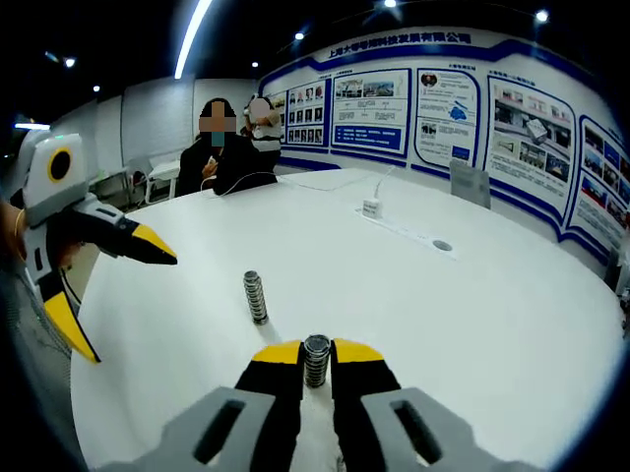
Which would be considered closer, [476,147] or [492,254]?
[492,254]

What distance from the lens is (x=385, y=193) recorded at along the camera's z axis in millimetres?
660

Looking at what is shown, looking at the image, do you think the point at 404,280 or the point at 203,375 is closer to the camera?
the point at 203,375

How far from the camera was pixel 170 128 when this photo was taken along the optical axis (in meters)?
2.962

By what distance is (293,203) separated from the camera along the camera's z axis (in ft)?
1.690

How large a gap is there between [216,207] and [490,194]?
2.084 meters

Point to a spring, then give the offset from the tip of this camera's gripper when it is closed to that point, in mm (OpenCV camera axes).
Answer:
[316,360], offset (-5, 8, -17)

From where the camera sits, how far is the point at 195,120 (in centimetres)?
324.3

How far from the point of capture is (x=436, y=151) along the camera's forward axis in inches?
65.90

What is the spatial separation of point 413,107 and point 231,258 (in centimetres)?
226.7

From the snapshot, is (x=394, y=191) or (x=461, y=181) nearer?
(x=394, y=191)

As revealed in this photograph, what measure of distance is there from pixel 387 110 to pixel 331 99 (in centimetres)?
94.1

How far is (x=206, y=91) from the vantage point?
10.045 ft

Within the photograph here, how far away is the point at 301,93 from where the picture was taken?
2764 mm

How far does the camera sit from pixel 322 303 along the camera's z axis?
0.712 ft

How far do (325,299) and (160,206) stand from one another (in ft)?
1.956

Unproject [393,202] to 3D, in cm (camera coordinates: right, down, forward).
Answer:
(21.7, -12.0, 56.9)

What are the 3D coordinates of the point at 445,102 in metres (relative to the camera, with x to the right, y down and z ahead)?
(1.219, -1.353, 1.366)
